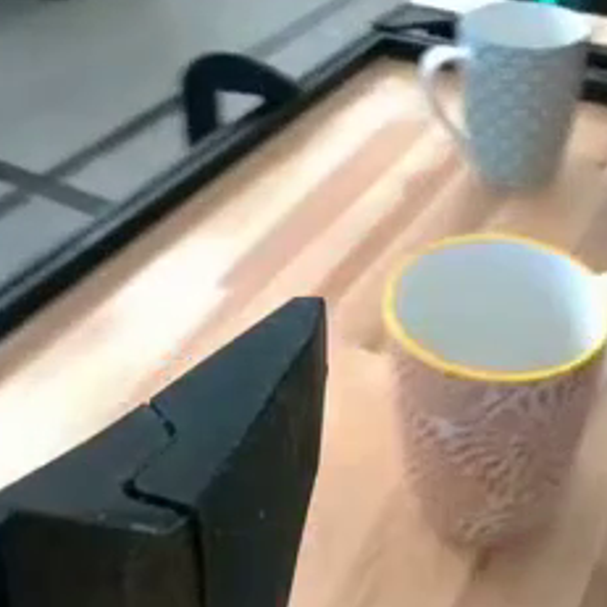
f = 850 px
Question: Can u tell how long the patterned mug seen at x=497, y=303 is
In cm, please.
Answer: 12.2

Question: distance from camera to the patterned mug seen at x=497, y=303 (cm)?
Answer: 34.9

Question: I'd like to know the width of the patterned mug seen at x=497, y=303. In cm, please.
Answer: 7.4

